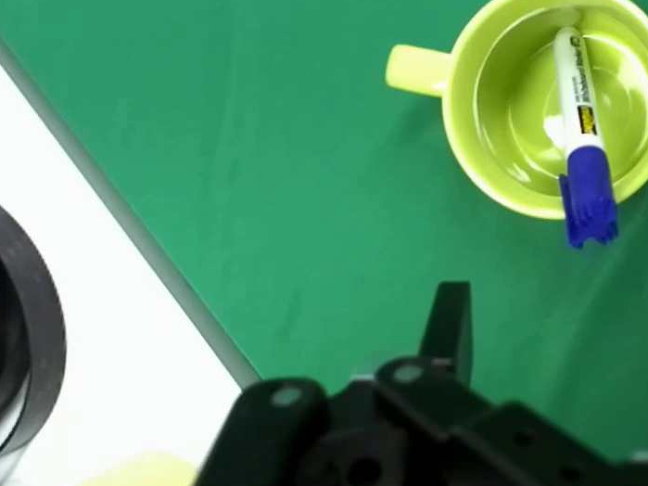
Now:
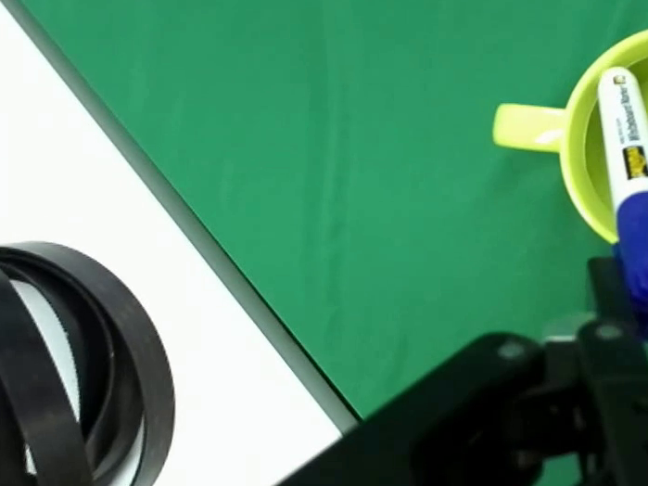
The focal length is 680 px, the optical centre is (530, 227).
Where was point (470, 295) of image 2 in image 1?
[367, 246]
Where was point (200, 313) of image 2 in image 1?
[95, 255]
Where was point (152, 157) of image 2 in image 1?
[43, 87]
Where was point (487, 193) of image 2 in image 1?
[387, 143]
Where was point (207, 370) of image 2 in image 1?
[100, 314]
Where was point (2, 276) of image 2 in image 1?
out of view
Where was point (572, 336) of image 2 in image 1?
on the gripper
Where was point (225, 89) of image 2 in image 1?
[121, 20]
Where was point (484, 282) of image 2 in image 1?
[382, 233]
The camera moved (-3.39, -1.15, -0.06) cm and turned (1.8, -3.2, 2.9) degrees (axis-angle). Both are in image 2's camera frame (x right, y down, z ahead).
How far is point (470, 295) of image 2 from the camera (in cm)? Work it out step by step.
Same point in image 1: (367, 246)
Lens distortion: small
With the camera's turn undone = (367, 246) rotated by (-1.8, 3.2, -2.9) degrees = (408, 274)
Disparity in x = 408 - 470 = -62 px
Pixels from centre = 408 - 530 = -122 px
Depth = (focal length * move right - pixels from centre * move ahead) / disparity = (680 * (-3.39) - (-122) * (-0.06)) / (-62) = (-2305.2 - 7.32) / (-62) = -2312.52 / (-62) = 37.3 cm
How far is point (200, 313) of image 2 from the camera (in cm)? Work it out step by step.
Same point in image 1: (95, 255)
Lens distortion: small
With the camera's turn undone = (95, 255) rotated by (-1.8, 3.2, -2.9) degrees = (148, 296)
Disparity in x = 148 - 200 = -52 px
Pixels from centre = 148 - 530 = -382 px
Depth = (focal length * move right - pixels from centre * move ahead) / disparity = (680 * (-3.39) - (-382) * (-0.06)) / (-52) = (-2305.2 - 22.92) / (-52) = -2328.12 / (-52) = 44.8 cm
